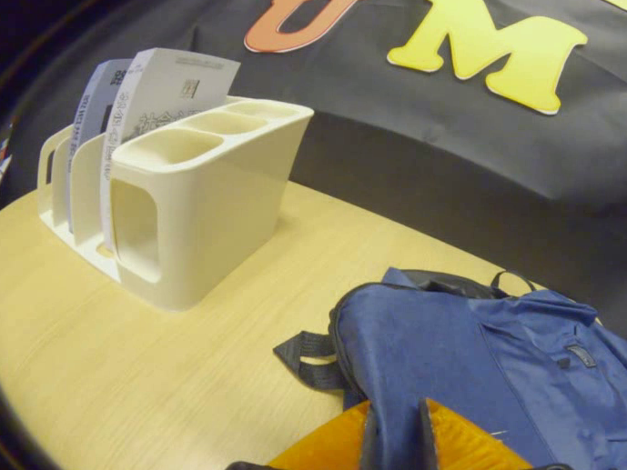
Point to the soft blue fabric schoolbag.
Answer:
[510, 368]

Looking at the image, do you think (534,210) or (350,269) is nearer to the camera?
(350,269)

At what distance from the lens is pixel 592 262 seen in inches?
16.02

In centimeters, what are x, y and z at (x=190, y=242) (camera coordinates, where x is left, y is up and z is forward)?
(10.8, -0.1, 24.5)

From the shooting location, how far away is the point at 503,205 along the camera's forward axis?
487 mm

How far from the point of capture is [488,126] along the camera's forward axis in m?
0.46

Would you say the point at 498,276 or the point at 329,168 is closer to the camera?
the point at 498,276

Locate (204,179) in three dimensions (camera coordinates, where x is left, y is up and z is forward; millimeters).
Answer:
(85, 51, 215)

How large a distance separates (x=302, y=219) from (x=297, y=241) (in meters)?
0.08

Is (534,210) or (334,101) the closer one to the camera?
(534,210)

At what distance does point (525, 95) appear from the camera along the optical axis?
0.41m

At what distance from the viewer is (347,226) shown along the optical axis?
1.636 feet

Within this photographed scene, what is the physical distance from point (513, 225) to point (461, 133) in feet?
0.76

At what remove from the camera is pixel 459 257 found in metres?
0.52

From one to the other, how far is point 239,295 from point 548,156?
22.10 inches

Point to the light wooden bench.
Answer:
(119, 376)

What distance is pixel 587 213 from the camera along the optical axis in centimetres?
39.2

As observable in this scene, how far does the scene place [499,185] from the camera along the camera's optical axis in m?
0.48

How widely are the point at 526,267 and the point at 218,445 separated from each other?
629 mm
